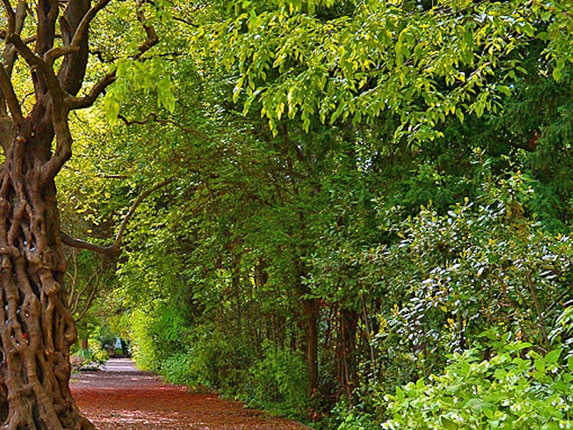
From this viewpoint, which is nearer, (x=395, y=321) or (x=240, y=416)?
(x=395, y=321)

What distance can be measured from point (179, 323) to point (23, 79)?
9206 mm

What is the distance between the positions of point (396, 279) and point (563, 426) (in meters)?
3.90

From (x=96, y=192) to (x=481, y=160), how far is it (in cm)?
944

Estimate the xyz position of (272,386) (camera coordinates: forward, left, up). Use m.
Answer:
(13.68, 0.25, -2.96)

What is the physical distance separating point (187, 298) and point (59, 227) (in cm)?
1082

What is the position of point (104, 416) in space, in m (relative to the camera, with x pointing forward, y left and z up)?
(13.68, 3.19, -3.52)

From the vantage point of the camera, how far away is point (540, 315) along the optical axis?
5.14 meters

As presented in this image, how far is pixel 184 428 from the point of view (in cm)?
1197

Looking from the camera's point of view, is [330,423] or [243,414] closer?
[330,423]

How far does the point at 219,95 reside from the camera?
38.9 ft

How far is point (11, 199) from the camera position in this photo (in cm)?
889

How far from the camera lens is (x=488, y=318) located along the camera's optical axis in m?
5.60

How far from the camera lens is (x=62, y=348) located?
339 inches

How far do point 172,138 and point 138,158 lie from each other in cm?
98

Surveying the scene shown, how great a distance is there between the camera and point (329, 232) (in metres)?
9.24

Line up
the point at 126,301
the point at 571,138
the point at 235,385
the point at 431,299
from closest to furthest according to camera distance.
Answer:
the point at 431,299
the point at 571,138
the point at 235,385
the point at 126,301

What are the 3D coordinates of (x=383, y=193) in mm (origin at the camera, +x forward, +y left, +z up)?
(9793, -1185, 262)

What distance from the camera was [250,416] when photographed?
13.1 m

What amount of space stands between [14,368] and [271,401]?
6.16 meters

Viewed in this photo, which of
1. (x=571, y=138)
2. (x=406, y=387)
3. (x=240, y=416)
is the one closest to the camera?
(x=406, y=387)

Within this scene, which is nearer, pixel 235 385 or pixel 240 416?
pixel 240 416

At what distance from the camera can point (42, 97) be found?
918 cm
